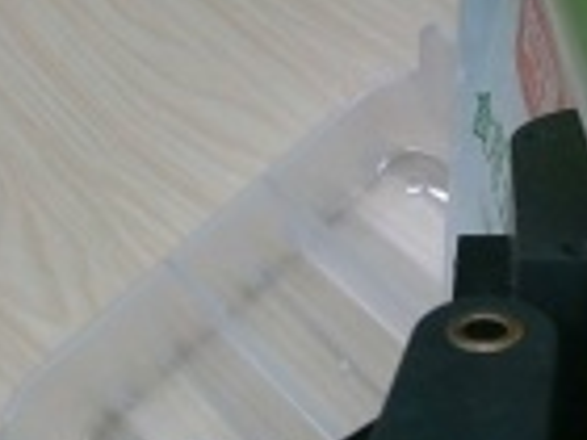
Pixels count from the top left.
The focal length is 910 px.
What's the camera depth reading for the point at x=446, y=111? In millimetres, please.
426 millimetres

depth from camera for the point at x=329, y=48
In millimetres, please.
500 millimetres

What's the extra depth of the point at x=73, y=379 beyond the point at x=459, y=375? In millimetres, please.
332 millimetres

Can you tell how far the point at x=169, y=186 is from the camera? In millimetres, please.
482 millimetres

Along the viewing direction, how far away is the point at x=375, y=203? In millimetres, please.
443 millimetres

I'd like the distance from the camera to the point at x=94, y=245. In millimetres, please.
475 millimetres

